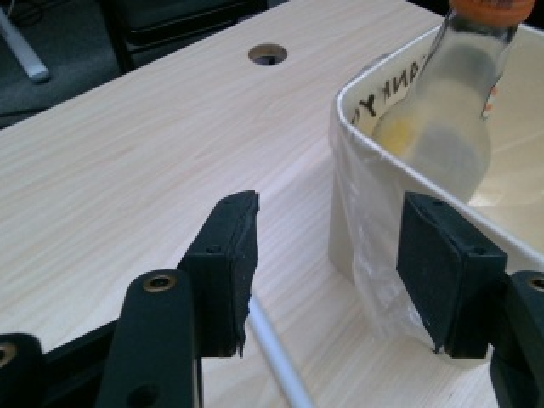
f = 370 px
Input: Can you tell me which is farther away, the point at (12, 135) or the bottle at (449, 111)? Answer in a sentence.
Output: As for the point at (12, 135) and the bottle at (449, 111), the farther away is the point at (12, 135).
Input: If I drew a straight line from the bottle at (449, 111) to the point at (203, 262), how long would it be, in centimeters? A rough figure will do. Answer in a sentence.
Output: The distance of the bottle at (449, 111) from the point at (203, 262) is about 13 cm.
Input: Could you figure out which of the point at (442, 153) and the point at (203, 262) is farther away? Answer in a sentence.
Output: Ranking the point at (442, 153) and the point at (203, 262) by depth, the farther comes out as the point at (442, 153).
